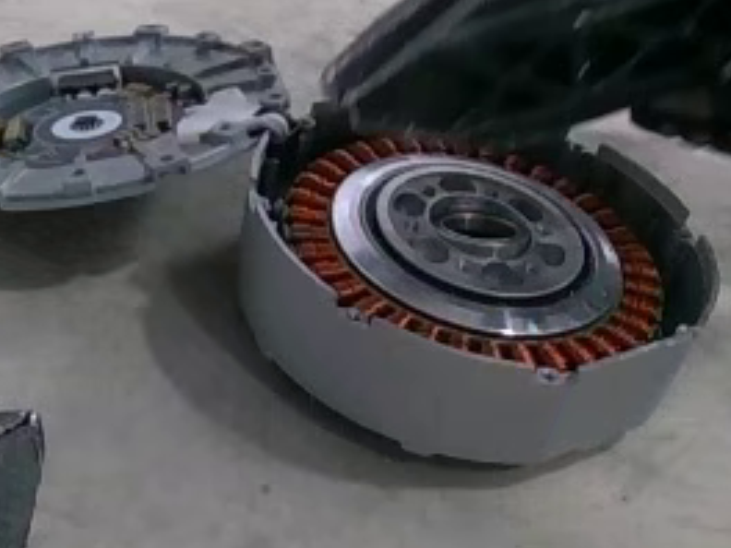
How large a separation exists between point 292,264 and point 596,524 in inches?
2.80

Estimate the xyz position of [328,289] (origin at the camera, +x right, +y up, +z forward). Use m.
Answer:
(-0.006, -0.003, 0.186)

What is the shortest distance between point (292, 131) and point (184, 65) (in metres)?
0.05

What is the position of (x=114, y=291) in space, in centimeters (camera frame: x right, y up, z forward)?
(-5.0, -0.4, 21.5)

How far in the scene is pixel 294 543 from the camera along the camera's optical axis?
17.6 centimetres

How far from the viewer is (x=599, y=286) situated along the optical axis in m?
0.21

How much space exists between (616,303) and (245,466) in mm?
77

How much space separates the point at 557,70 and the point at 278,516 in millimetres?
92

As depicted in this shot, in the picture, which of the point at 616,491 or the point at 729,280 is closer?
the point at 616,491

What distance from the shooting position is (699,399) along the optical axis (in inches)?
9.03

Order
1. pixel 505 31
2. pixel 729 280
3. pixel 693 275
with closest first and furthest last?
pixel 505 31 → pixel 693 275 → pixel 729 280

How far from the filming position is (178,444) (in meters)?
0.19

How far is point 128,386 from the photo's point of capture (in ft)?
0.64

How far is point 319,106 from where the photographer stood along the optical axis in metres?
0.23

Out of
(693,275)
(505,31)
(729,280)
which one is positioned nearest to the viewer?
(505,31)

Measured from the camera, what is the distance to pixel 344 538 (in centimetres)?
17.9

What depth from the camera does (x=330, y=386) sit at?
19.2 cm

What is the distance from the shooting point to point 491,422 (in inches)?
7.47

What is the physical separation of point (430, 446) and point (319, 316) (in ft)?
0.10

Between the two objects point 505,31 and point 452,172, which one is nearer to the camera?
point 505,31

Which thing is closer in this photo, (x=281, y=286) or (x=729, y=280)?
(x=281, y=286)

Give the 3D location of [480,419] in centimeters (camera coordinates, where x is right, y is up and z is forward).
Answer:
(2.0, -2.5, 18.9)

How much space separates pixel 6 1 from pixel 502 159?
149mm
